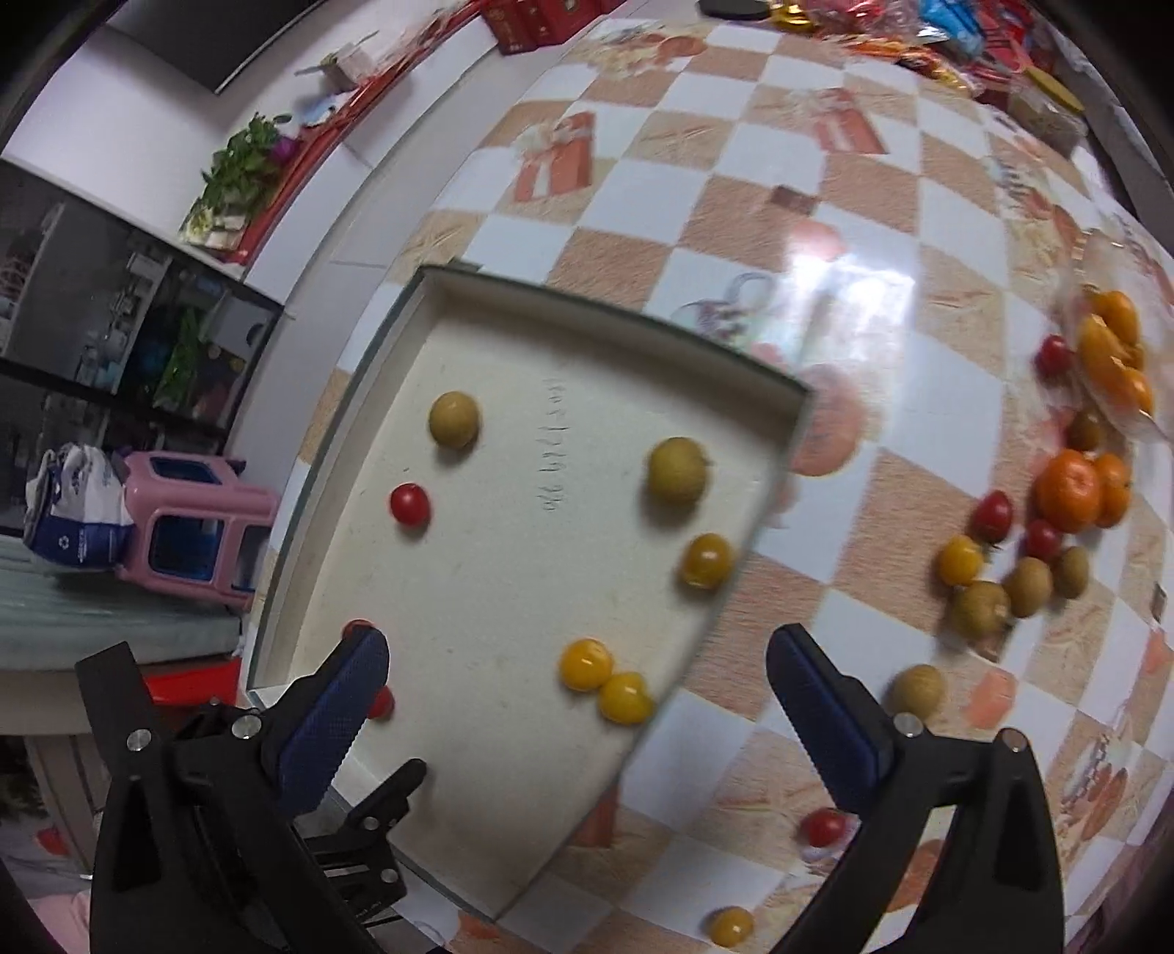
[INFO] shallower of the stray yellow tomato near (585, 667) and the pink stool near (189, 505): the stray yellow tomato
